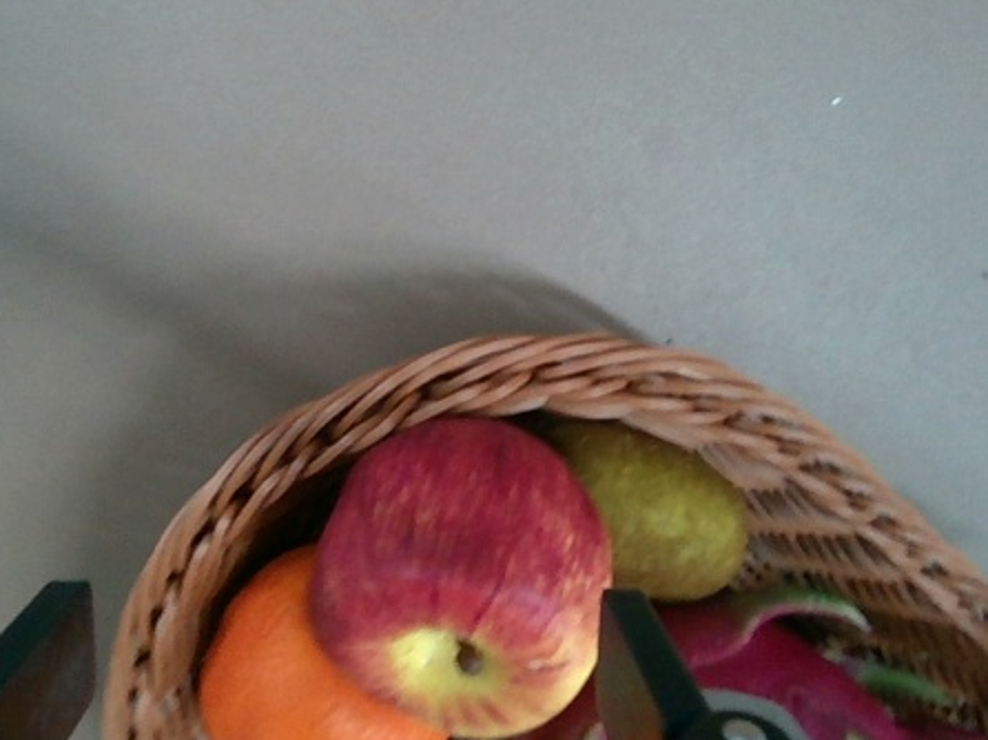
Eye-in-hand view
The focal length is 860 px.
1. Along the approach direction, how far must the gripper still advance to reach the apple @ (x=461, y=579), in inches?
Something like 0.6 in.
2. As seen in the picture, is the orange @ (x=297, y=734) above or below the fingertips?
In the picture, the orange @ (x=297, y=734) is below the fingertips.
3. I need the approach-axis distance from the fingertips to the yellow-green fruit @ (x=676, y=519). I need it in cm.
About 6.6 cm along the axis.
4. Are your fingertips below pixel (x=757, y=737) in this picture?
No.
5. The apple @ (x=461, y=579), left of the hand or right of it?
Looks like right.
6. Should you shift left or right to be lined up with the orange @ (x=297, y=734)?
It's left for the orange @ (x=297, y=734).
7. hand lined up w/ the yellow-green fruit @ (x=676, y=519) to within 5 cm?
no
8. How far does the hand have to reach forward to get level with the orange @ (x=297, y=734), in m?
0.053 m more.
